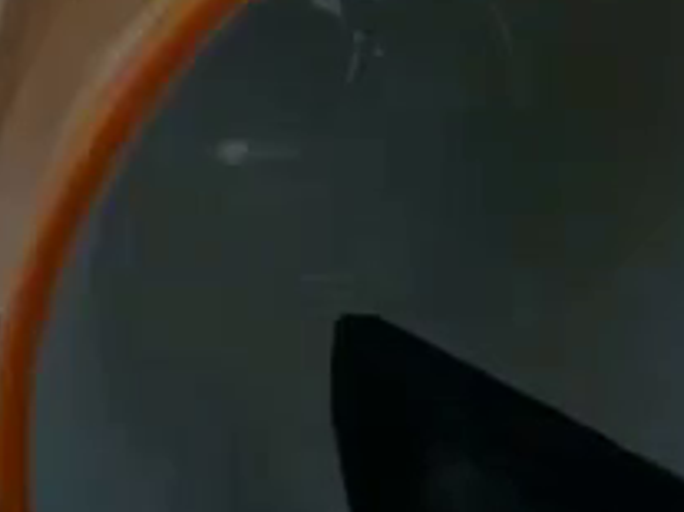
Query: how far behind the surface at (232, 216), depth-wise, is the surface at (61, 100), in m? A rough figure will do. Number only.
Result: 0.03
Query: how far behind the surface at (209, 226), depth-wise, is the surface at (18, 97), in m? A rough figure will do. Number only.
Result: 0.03
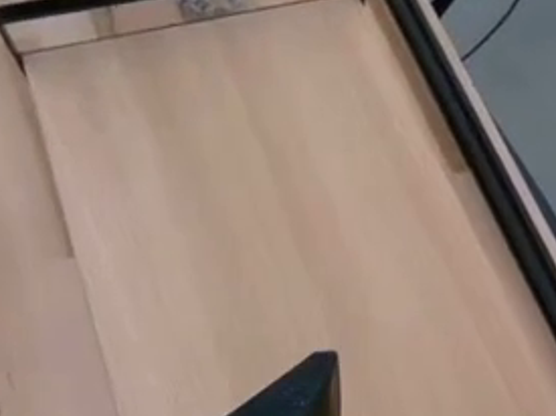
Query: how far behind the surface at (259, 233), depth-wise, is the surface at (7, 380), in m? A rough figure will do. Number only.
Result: 0.11
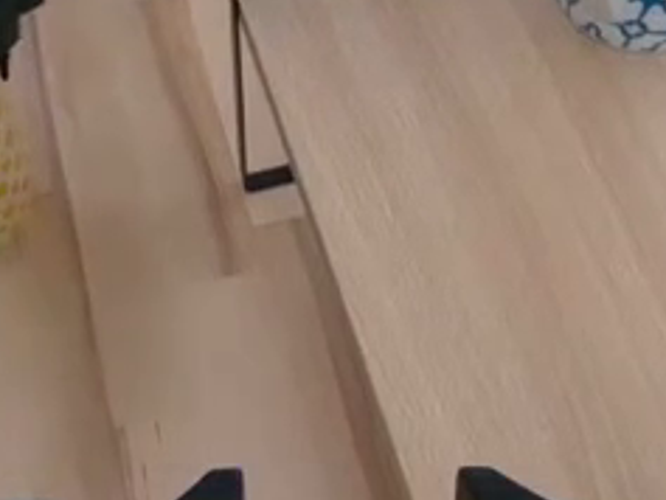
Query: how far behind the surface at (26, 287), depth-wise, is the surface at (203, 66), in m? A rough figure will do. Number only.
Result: 0.08
